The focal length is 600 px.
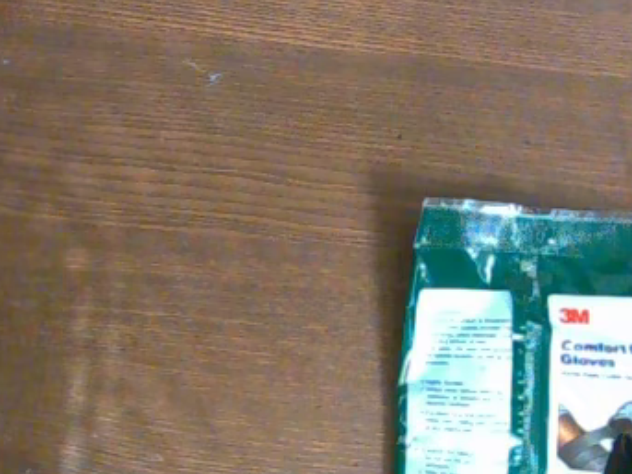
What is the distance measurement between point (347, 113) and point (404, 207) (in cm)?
5.9

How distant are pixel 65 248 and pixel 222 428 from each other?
126 millimetres

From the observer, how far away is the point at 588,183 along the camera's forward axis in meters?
0.330

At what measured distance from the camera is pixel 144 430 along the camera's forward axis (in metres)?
0.300

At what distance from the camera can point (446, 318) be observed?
0.992 ft

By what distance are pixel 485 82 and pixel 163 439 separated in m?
0.255

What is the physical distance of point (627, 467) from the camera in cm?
8.5

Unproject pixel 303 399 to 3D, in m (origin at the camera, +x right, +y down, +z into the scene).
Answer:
(-0.007, 0.084, 0.307)

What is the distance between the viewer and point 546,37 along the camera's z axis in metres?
0.338

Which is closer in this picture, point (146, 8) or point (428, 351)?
point (428, 351)

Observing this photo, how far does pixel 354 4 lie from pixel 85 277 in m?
0.206

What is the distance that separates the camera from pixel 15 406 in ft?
0.974

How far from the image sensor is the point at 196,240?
0.313 metres

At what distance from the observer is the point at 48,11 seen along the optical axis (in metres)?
0.323

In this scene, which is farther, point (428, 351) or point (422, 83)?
point (422, 83)

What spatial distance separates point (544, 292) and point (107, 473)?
24.2cm

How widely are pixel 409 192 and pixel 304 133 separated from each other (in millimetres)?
64

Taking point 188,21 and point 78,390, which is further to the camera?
point 188,21

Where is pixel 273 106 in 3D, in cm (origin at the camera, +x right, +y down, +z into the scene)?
(-2.3, -7.0, 32.4)

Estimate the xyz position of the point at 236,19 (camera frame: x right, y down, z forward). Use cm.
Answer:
(-4.4, -11.8, 32.9)

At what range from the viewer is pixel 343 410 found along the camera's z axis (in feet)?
1.010
